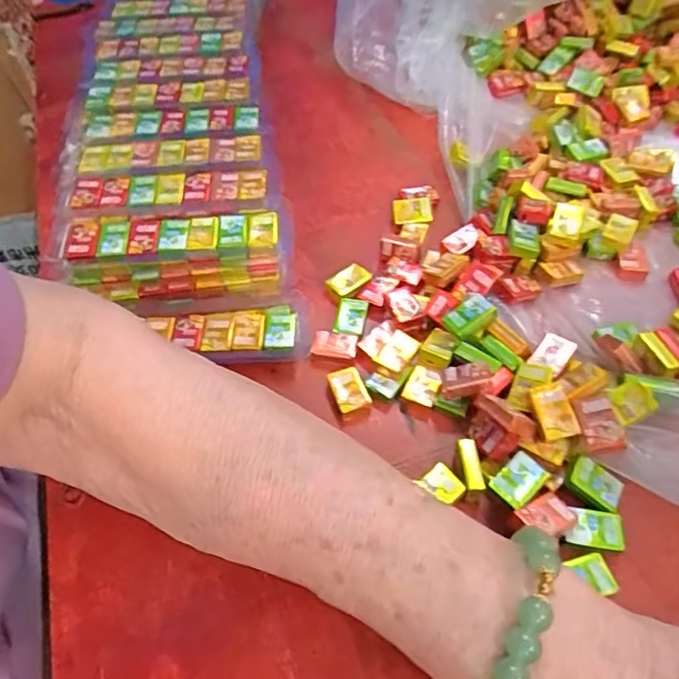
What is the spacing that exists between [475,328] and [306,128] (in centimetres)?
25.7

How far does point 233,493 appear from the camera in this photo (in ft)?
0.621

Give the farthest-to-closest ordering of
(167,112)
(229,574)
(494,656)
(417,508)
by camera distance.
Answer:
(167,112)
(229,574)
(417,508)
(494,656)

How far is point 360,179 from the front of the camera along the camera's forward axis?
0.409 meters

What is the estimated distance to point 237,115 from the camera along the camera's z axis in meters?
0.387

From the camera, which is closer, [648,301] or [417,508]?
[417,508]

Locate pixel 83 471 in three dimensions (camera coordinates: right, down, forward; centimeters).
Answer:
(-10.2, 5.3, 21.8)

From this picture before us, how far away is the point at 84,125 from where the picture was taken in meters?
0.389

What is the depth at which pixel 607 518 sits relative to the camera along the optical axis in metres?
0.248

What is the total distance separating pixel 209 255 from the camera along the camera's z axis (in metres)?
0.314

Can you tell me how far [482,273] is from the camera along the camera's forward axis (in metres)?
0.316

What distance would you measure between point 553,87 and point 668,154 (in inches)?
4.51

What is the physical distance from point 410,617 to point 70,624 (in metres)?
0.154

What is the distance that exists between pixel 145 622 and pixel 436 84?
43.2 centimetres

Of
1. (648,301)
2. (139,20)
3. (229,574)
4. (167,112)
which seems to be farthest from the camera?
(139,20)

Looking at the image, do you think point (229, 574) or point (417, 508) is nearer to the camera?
point (417, 508)

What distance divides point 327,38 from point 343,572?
51.5 centimetres

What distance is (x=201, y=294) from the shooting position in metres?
0.331

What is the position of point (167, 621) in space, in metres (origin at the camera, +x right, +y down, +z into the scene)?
(-0.074, 0.121, 0.234)

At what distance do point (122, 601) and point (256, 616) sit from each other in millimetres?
60

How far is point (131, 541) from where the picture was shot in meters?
0.254

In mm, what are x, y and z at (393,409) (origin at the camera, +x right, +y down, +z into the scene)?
(29, 37, 290)

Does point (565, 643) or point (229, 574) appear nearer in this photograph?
point (565, 643)
